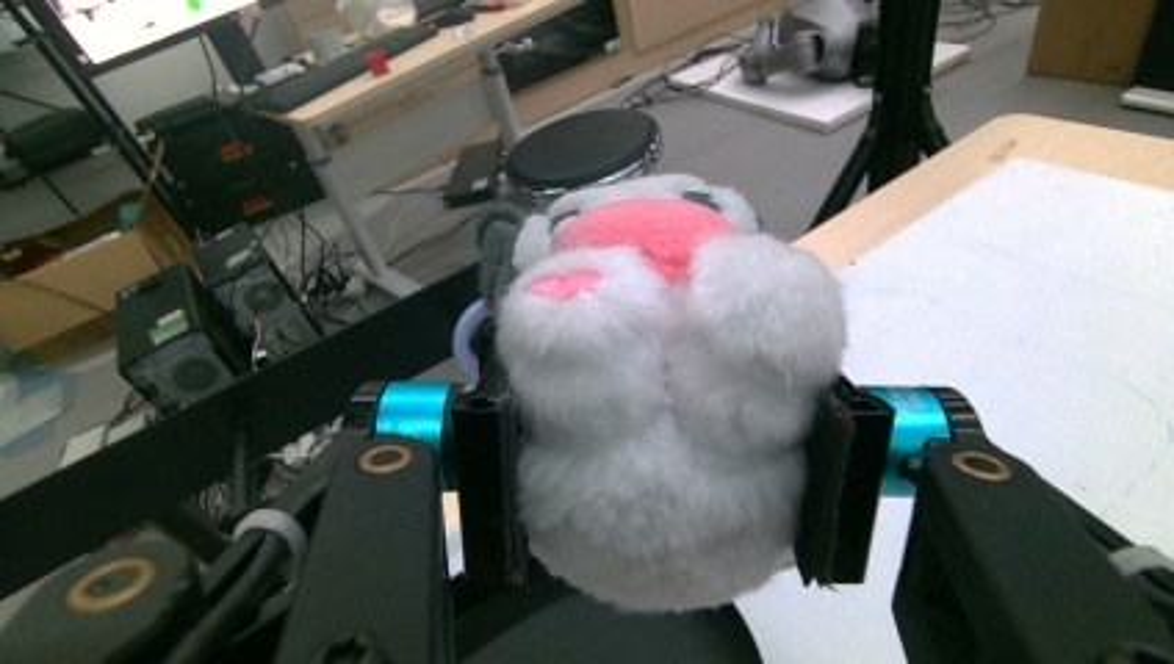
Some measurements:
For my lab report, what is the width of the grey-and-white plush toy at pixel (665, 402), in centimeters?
3.8 centimeters.
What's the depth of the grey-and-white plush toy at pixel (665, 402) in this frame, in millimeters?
74 millimeters.
